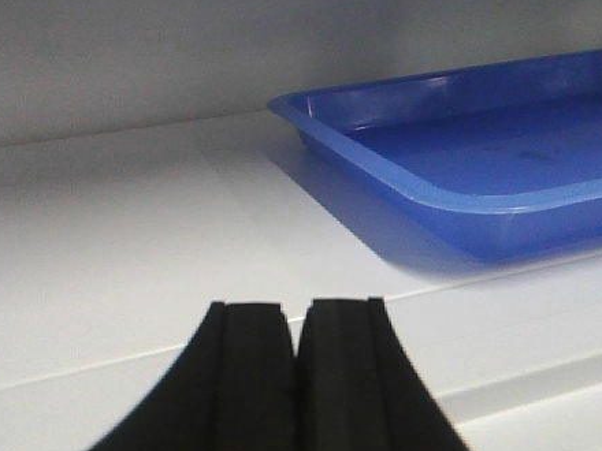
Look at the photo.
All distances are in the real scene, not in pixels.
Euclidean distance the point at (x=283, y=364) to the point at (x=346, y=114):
39.0cm.
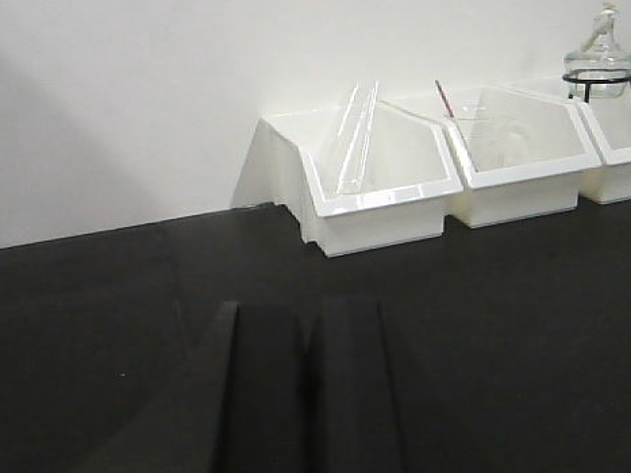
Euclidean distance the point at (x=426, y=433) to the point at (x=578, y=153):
68.3cm.
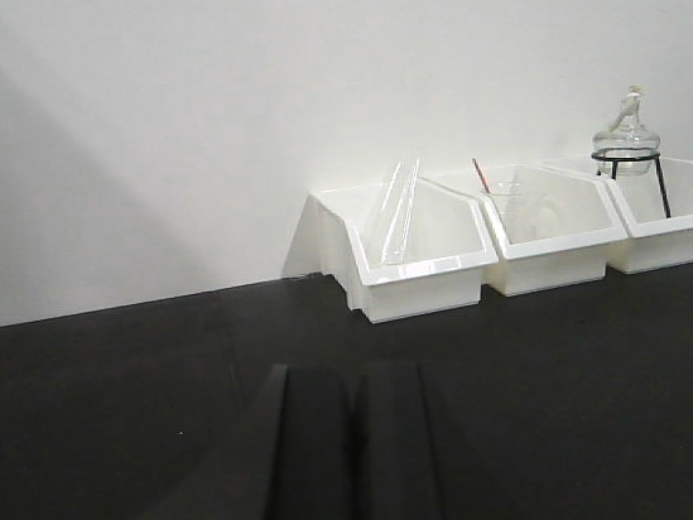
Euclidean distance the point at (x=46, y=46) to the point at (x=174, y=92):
14.2cm.
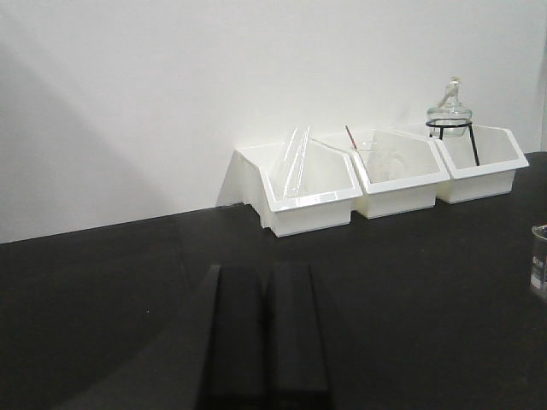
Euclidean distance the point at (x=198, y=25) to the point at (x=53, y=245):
45.1cm.
